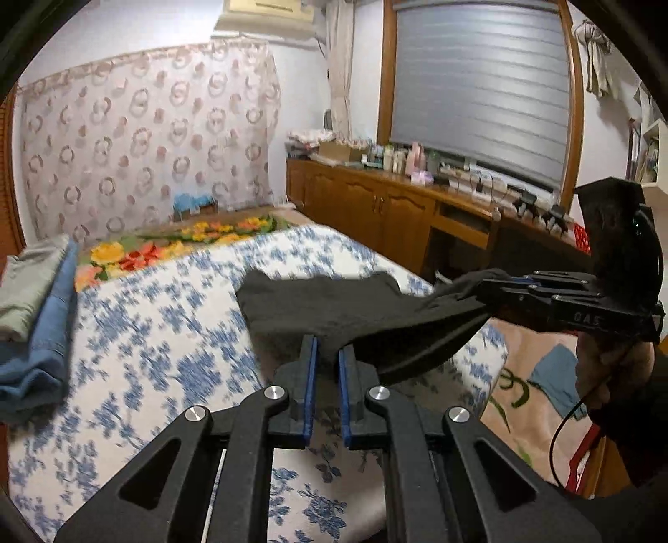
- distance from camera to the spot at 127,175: 1.4 m
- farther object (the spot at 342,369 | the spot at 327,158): the spot at 327,158
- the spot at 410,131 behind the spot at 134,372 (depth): 1.5 m
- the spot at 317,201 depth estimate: 2.1 m
